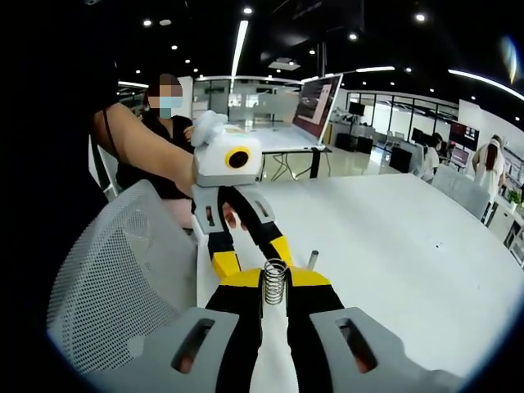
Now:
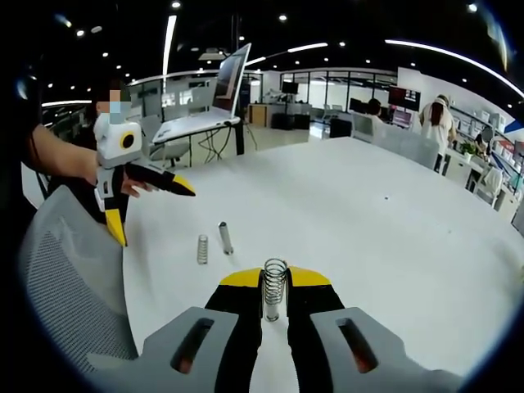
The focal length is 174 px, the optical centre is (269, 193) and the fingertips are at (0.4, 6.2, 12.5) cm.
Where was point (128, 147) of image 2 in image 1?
[237, 167]
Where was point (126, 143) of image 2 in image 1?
[235, 161]
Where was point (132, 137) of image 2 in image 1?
[245, 156]
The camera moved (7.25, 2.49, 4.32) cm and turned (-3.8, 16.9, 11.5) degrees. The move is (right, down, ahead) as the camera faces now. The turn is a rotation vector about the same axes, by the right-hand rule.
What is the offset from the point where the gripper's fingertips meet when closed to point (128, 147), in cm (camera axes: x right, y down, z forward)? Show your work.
Match in image 1: (237, 167)
Lens distortion: too large to triangulate
Estimated depth ≈ 19.0 cm
Right of the camera ≈ -21.3 cm
Down from the camera ≈ -6.8 cm
From the fingertips = (right, down, depth) - fingertips = (-21.3, -6.8, 19.0) - (0.4, 6.2, 12.5) = (-21.7, -13.0, 6.5) cm
If I closed now, would that point be between the fingertips? no
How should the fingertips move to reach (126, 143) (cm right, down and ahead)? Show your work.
Match in image 1: (235, 161)
Lens distortion: too large to triangulate
Estimated depth ≈ 18.3 cm
Right of the camera ≈ -21.1 cm
Down from the camera ≈ -7.3 cm
From the fingertips = (right, down, depth) - fingertips = (-21.1, -7.3, 18.3) - (0.4, 6.2, 12.5) = (-21.5, -13.5, 5.8) cm
If I closed now, would that point be between the fingertips? no
